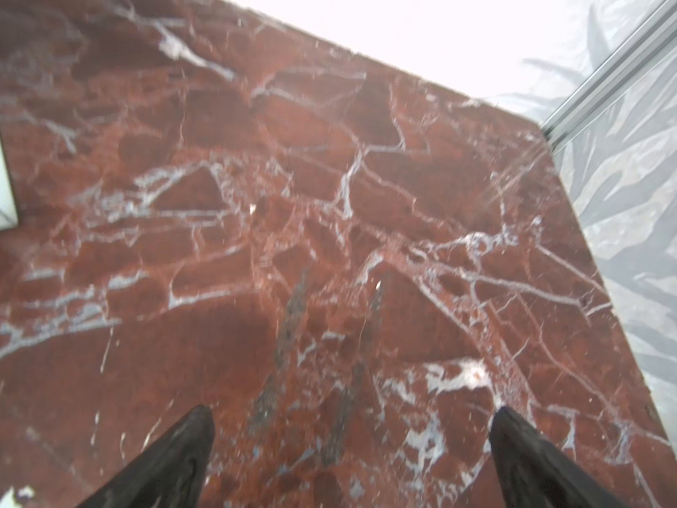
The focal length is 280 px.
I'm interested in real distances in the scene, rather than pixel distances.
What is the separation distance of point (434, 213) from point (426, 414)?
0.502 feet

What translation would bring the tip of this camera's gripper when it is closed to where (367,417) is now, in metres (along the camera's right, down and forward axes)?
(0.015, 0.037, 0.070)

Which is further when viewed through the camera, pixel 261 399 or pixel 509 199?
pixel 509 199

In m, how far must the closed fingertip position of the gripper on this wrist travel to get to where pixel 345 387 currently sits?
0.077

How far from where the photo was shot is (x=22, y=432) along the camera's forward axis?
0.124 metres

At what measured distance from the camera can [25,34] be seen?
217mm

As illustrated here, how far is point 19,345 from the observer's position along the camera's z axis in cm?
13.7

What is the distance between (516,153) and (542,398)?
26.3 centimetres

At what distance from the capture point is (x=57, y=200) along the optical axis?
0.170 m

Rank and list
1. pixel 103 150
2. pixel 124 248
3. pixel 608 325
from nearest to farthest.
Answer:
1. pixel 124 248
2. pixel 103 150
3. pixel 608 325

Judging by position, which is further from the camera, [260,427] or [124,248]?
[124,248]

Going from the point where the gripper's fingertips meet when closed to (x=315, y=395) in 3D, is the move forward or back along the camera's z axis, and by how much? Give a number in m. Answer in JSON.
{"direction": "forward", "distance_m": 0.067}

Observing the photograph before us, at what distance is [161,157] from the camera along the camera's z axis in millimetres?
202

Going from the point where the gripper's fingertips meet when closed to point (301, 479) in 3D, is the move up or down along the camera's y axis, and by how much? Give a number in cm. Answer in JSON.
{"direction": "down", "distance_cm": 5.4}

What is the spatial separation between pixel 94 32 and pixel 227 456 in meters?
0.309

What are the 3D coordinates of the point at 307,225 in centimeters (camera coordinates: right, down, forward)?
(-2.2, -1.9, 21.1)

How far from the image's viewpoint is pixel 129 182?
0.616 ft

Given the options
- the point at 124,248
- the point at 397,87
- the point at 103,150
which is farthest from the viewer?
the point at 397,87

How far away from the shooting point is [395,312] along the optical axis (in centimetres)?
19.9

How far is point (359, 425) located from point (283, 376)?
0.164 ft

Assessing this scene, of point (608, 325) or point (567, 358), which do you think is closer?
point (567, 358)

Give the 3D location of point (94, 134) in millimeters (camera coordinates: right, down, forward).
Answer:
(-161, -74, 196)

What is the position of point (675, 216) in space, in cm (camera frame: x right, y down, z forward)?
(35.9, -3.7, 29.2)

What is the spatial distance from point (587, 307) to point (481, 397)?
0.519ft

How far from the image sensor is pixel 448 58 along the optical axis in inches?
14.73

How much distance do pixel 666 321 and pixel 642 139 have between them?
0.200 metres

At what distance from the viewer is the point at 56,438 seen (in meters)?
0.126
